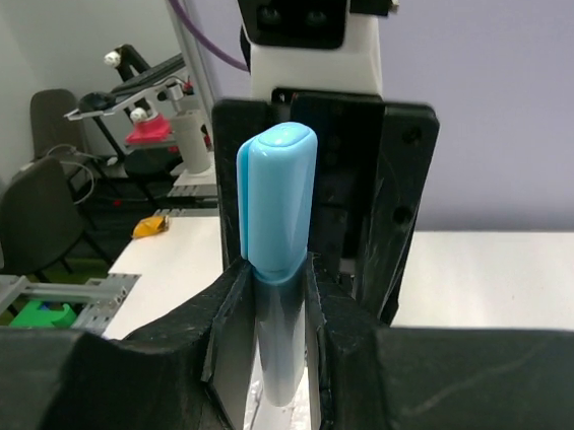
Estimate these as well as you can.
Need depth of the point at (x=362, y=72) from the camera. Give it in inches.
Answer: That's 7 in.
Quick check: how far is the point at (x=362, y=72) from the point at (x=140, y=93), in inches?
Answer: Estimated: 32 in.
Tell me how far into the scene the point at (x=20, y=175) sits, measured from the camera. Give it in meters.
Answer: 1.51 m.
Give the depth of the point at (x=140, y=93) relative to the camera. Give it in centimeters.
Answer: The camera is 88 cm from the point at (x=140, y=93).
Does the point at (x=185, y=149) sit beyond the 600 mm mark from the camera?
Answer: yes
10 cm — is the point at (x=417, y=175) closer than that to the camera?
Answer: no
